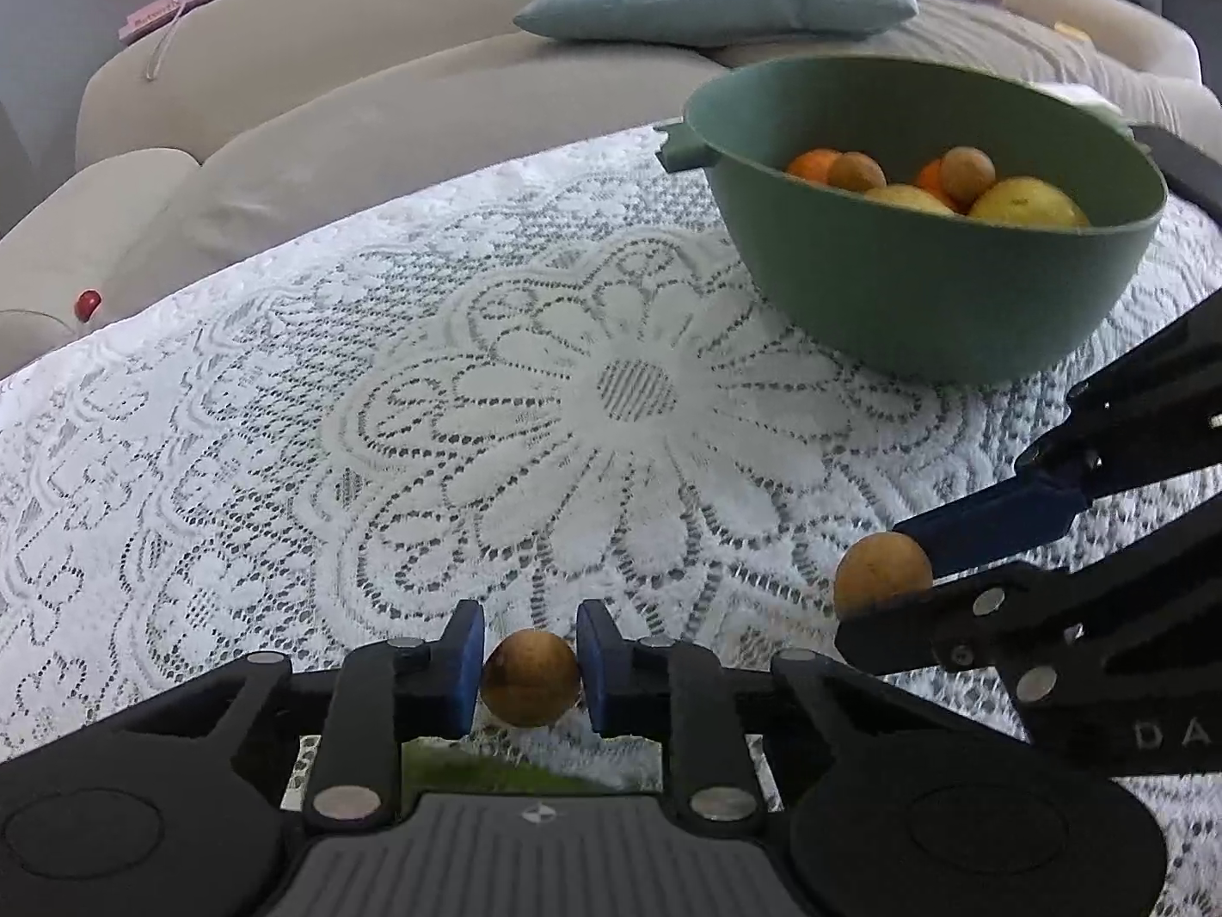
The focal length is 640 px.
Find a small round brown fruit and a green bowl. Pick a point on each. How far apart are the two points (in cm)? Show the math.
Small round brown fruit: at (531, 679), depth ≈ 13.7 cm
Green bowl: at (918, 294), depth ≈ 15.5 cm
Gap in the image plane ≈ 14.5 cm
Depth gap = 15.5 - 13.7 = 1.8 cm
Straight-line distance = √(gap in the image plane² + depth gap²) = √(14.5² + 1.8²) = 14.6 cm
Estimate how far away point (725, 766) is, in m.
0.07
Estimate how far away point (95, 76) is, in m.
0.85
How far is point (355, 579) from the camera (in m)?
0.20
